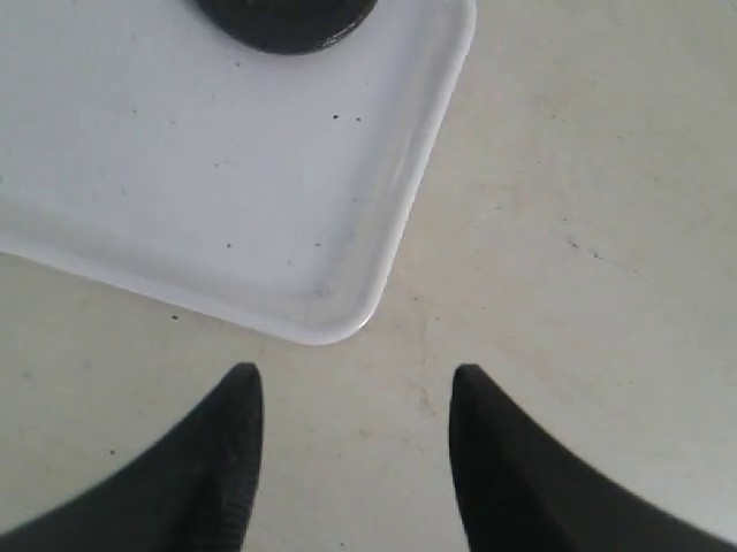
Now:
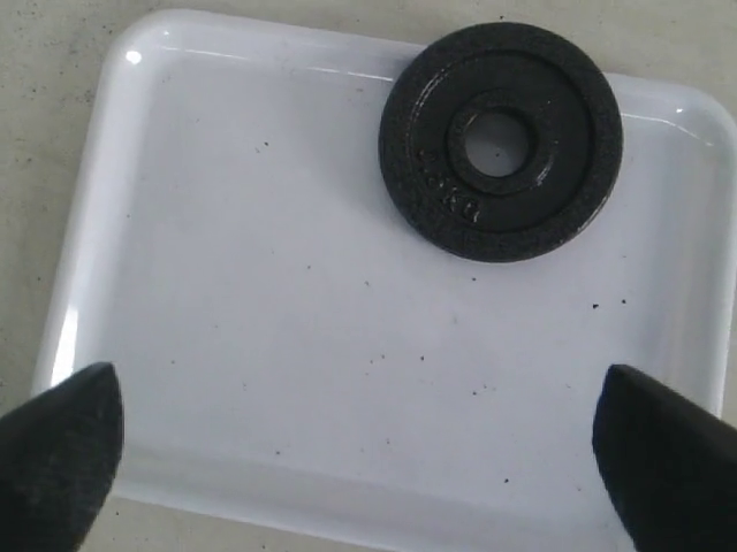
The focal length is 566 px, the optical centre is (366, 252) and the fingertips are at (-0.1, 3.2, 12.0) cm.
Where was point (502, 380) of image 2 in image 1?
[242, 159]
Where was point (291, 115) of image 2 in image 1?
out of view
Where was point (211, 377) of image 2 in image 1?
out of view
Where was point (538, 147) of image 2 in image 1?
out of view
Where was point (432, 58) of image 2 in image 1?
out of view
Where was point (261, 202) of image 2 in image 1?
out of view
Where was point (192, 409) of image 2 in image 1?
out of view
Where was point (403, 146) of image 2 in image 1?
out of view
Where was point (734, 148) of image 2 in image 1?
[465, 13]
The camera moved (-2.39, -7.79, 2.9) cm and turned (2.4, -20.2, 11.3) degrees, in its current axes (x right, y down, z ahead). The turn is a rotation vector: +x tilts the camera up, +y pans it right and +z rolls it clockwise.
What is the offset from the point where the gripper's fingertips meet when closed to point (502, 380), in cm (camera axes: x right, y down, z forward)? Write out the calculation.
Same point in image 1: (242, 159)
Lens distortion: small
With the camera's turn undone = (242, 159) rotated by (-2.4, 20.2, -11.3) degrees = (430, 191)
Disparity in y = 191 - 380 = -189 px
Pixels from centre = 191 - 252 = -61 px
Depth = (focal length · move down - pixels from centre · move ahead) / disparity = (566 · (-7.79) - (-61) · 2.9) / (-189) = (-4409.14 - (-176.9)) / (-189) = -4232.24 / (-189) = 22.4 cm
Right of the camera = (x - centre x) · depth / focal length = (502 - 366) · 22.4 / 566 = 5.4 cm
Down from the camera = (y - centre y) · depth / focal length = (380 - 252) · 22.4 / 566 = 5.1 cm
Offset = (right, down, depth) - fingertips = (5.4, 5.1, 22.4) - (-0.1, 3.2, 12.0) = (5.5, 1.9, 10.4) cm
Between the fingers? no
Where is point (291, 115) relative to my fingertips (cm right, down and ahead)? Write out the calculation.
Same point in image 1: out of view, so can't triangulate
Estimated depth ≈ 23.9 cm
Right of the camera = (x - centre x) · depth / focal length = (291 - 366) · 23.9 / 566 = -3.2 cm
Down from the camera = (y - centre y) · depth / focal length = (115 - 252) · 23.9 / 566 = -5.8 cm
Offset = (right, down, depth) - fingertips = (-3.2, -5.8, 23.9) - (-0.1, 3.2, 12.0) = (-3.1, -9.0, 11.9) cm
Between the fingers? no
